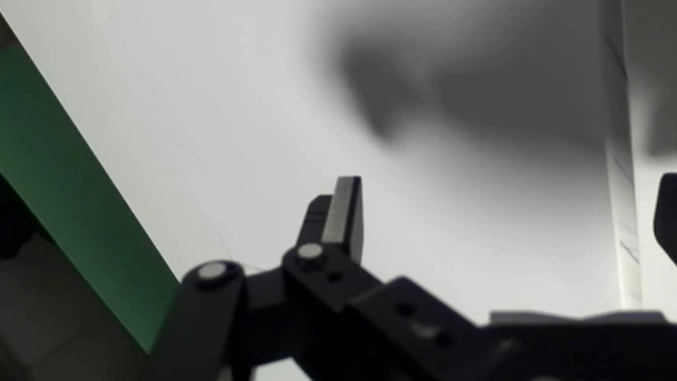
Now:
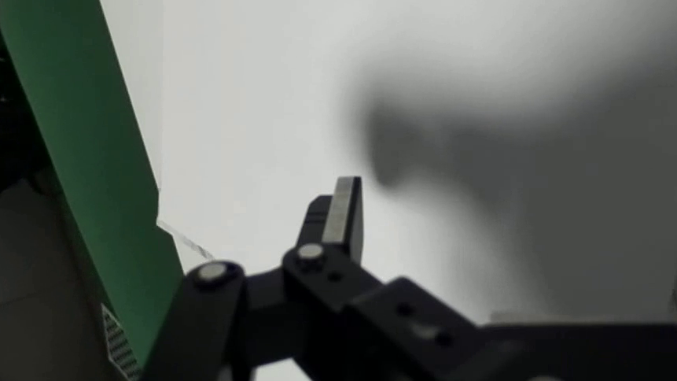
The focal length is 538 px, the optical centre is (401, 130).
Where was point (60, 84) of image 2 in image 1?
[36, 164]
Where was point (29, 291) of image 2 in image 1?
[73, 334]
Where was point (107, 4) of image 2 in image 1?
[55, 87]
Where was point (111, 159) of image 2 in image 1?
[103, 220]
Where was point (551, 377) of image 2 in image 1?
on the gripper
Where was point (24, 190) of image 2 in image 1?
[39, 242]
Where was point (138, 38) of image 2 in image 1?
[93, 114]
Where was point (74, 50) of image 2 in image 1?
[39, 130]
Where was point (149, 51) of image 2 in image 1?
[106, 124]
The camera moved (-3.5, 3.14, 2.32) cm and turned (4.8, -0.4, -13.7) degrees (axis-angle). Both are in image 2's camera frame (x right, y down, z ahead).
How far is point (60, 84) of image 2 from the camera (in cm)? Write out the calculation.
Same point in image 1: (36, 164)
Lens distortion: small
With the camera's turn undone = (36, 164) rotated by (-4.8, 0.4, 13.7) degrees = (38, 122)
Parallax in y = 122 - 84 = 38 px
Pixels from centre = 122 - 130 = -8 px
Depth = (focal length * move down - pixels from centre * move ahead) / parallax = (538 * 3.14 - (-8) * 2.32) / 38 = (1689.32 - (-18.56)) / 38 = 1707.88 / 38 = 44.9 cm
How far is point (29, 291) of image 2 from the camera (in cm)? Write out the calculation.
Same point in image 1: (73, 334)
Lens distortion: small
With the camera's turn undone = (73, 334) rotated by (-4.8, 0.4, 13.7) degrees = (23, 299)
Parallax in y = 299 - 291 = 8 px, too small to triangulate
Depth: about 158.1 cm
